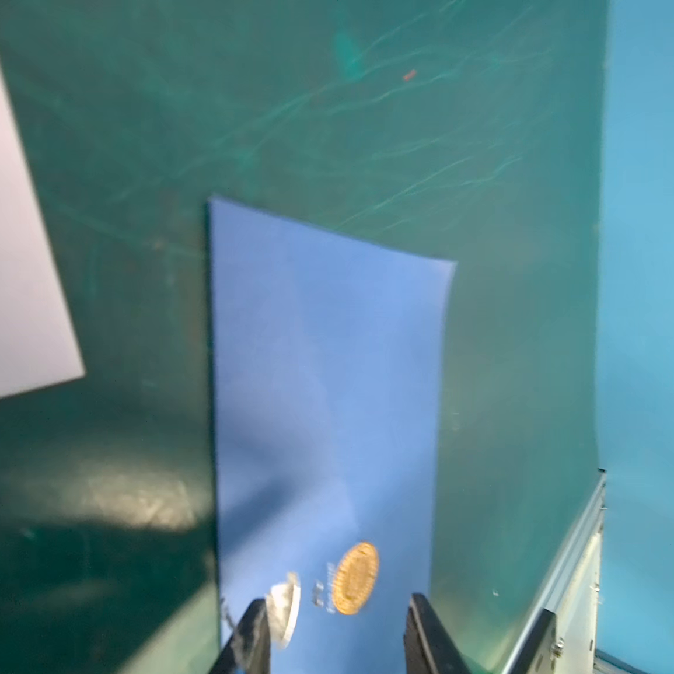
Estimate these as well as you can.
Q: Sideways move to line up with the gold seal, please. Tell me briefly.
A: From here, 0.6 cm right.
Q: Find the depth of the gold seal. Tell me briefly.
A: Looks like 14.9 cm.
